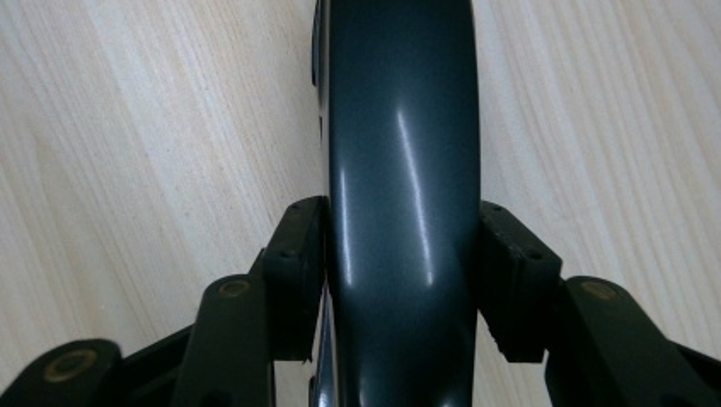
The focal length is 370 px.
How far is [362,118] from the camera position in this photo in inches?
3.21

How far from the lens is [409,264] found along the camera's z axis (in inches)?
3.18

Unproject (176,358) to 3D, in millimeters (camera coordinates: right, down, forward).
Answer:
(-33, 28, 66)

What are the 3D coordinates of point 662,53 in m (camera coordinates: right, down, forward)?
(0.138, -0.069, 0.168)

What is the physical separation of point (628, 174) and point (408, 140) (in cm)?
14.5

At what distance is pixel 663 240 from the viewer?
175mm

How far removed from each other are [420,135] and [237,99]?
104mm

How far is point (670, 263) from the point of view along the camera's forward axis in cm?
17.6

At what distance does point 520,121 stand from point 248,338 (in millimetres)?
152

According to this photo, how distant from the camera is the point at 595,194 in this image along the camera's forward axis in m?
0.171

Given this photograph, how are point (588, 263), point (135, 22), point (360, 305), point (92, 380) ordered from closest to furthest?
point (92, 380), point (360, 305), point (135, 22), point (588, 263)

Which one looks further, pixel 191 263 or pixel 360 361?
pixel 191 263

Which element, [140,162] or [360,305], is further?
[140,162]

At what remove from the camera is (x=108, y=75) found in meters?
0.153

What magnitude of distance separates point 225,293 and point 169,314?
11.5cm

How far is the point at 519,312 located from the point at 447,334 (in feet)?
0.053

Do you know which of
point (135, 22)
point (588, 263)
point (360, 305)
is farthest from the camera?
point (588, 263)

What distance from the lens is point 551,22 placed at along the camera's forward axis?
0.164 metres

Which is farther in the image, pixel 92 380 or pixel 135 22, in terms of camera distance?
pixel 135 22

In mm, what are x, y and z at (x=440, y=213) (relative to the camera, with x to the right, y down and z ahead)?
(18, 2, 82)

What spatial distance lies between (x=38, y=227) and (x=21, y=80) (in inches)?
2.38

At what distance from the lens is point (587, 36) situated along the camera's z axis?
0.165 m

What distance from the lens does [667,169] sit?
0.566 feet
